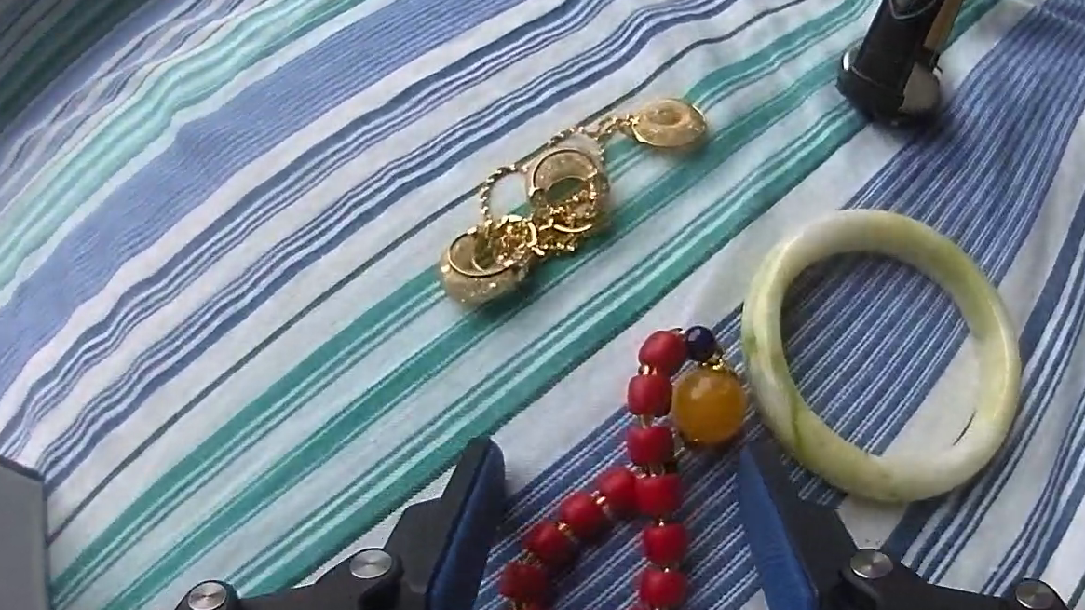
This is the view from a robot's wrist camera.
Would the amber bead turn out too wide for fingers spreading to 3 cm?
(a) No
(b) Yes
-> a
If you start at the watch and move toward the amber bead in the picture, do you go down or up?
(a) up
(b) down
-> b
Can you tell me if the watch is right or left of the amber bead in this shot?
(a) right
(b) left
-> a
